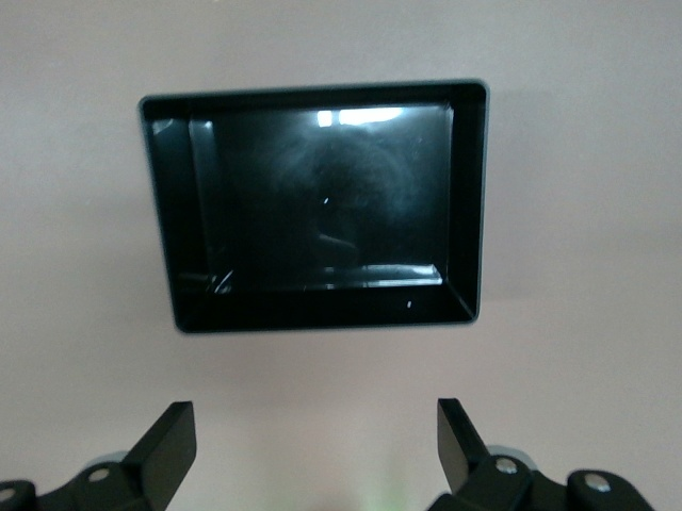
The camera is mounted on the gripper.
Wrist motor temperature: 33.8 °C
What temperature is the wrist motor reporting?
33.8 °C
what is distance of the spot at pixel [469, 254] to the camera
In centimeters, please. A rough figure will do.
44 cm
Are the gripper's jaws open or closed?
Open
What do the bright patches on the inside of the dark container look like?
Shiny light reflections
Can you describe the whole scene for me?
A shiny black rectangular tray sits on a plain, pale surface, and it looks empty. Two dark gripper fingers reach in from the bottom of the view, one on the left and one on the right.
